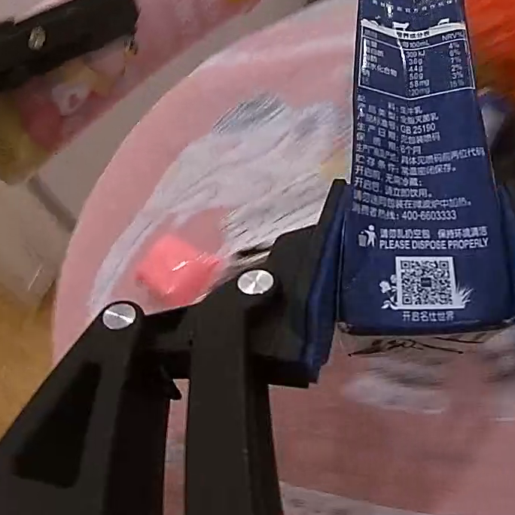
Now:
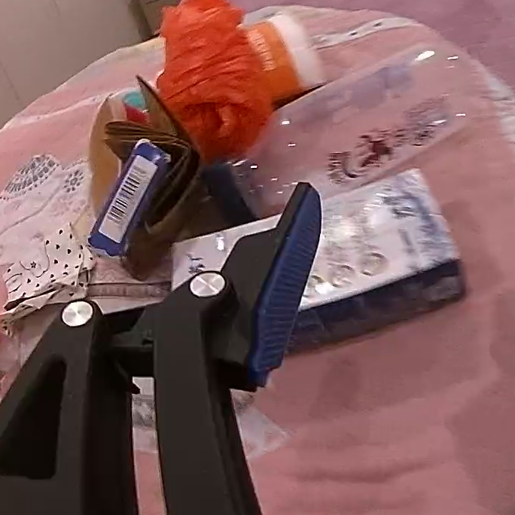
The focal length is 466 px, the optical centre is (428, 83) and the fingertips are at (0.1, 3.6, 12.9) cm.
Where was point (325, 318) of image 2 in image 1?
out of view
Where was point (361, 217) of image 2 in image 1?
out of view
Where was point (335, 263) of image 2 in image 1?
out of view
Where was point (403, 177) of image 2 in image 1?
out of view
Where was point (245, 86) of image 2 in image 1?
out of view
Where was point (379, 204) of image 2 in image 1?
out of view
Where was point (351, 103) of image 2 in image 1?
out of view
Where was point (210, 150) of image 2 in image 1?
[513, 106]
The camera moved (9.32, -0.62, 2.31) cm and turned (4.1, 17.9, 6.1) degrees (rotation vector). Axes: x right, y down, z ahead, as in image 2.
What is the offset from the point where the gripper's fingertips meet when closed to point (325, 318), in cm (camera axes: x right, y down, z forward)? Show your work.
Same point in image 1: out of view, so can't triangulate
Estimated depth: about 17.4 cm
Right of the camera: about -4.3 cm
Down from the camera: about 9.8 cm
Offset = (right, down, depth) - fingertips = (-4.3, 9.8, 17.4) - (0.1, 3.6, 12.9) = (-4.4, 6.2, 4.5) cm
Between the fingers? no
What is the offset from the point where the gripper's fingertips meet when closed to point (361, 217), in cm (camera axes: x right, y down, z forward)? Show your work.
Same point in image 1: out of view, so can't triangulate
Estimated depth: about 20.2 cm
Right of the camera: about -3.0 cm
Down from the camera: about 6.0 cm
Offset = (right, down, depth) - fingertips = (-3.0, 6.0, 20.2) - (0.1, 3.6, 12.9) = (-3.1, 2.4, 7.3) cm
Between the fingers? no
